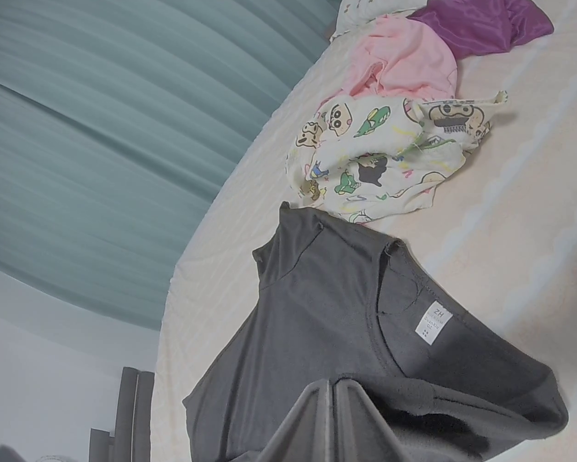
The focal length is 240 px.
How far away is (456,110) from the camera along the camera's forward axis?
17.6 centimetres

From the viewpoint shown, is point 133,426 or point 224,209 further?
point 133,426

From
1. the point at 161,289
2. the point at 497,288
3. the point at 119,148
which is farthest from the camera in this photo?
the point at 161,289

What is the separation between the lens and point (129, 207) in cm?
157.9

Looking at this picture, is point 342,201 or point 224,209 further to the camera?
point 224,209

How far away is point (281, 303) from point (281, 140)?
0.569m

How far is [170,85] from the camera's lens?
1233mm

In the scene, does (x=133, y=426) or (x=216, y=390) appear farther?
(x=133, y=426)

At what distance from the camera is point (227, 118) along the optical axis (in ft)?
4.631

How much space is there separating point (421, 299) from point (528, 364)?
0.101 metres

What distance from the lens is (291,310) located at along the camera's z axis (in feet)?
1.032

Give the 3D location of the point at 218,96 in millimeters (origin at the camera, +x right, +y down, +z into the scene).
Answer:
(-431, -797, 1333)

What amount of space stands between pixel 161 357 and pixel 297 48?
176.1 cm

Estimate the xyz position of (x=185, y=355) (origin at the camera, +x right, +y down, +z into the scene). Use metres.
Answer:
(-0.324, 0.364, 0.644)

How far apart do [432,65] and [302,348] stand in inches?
16.05

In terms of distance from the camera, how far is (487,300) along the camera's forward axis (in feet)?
0.439

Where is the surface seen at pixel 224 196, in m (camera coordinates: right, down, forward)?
(-0.298, -0.159, 1.108)

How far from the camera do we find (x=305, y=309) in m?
0.292

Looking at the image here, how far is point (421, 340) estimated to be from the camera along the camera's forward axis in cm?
16.2

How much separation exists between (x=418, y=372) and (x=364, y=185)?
0.713ft

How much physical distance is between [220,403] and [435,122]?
0.524m

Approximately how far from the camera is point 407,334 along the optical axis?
0.174m

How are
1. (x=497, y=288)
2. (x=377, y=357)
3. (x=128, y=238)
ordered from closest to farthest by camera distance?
1. (x=497, y=288)
2. (x=377, y=357)
3. (x=128, y=238)
